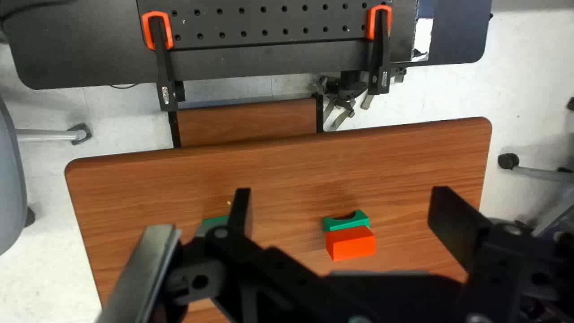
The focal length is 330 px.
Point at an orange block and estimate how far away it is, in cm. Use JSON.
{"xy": [351, 242], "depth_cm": 44.5}
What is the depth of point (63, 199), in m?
1.116
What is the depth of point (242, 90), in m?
1.122
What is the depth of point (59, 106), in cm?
102.1
